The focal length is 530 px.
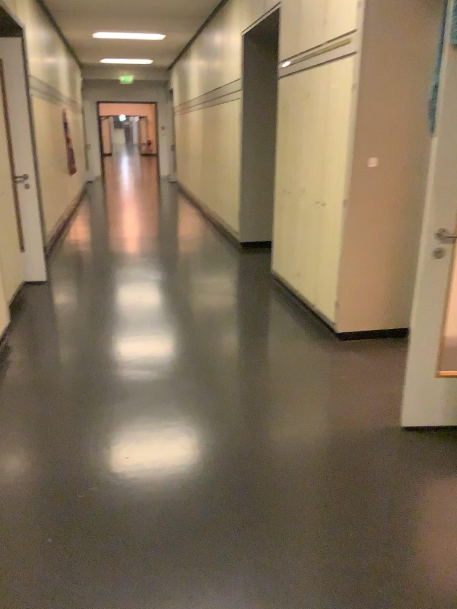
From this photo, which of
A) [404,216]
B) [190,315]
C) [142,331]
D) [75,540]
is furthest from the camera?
[190,315]

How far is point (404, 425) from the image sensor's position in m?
2.62

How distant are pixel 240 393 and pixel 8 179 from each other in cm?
268

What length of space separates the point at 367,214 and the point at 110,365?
1.92 metres

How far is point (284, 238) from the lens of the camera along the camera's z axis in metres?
4.78

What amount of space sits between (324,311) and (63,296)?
7.51ft

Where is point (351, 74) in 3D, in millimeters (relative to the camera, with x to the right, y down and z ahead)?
(744, -1384, 3188)

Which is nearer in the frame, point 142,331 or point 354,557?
point 354,557

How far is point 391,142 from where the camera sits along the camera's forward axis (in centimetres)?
335

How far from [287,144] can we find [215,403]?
2.61 meters

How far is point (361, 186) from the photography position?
3.40 metres

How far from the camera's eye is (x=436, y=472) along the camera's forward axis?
2.29m

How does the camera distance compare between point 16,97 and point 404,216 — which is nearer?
point 404,216

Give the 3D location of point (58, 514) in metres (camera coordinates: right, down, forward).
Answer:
(-0.65, 0.81, 2.02)

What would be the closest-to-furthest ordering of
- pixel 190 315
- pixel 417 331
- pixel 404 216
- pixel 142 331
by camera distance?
pixel 417 331
pixel 404 216
pixel 142 331
pixel 190 315

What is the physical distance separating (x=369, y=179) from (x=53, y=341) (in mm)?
2383

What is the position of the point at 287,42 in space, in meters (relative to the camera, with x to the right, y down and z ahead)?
(0.49, -2.19, 4.41)

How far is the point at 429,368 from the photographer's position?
2.55 metres

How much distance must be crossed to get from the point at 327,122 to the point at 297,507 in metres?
2.60

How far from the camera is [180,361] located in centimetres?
340

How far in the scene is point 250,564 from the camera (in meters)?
1.80

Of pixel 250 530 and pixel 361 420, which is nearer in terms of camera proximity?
pixel 250 530

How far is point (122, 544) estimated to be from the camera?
1887mm
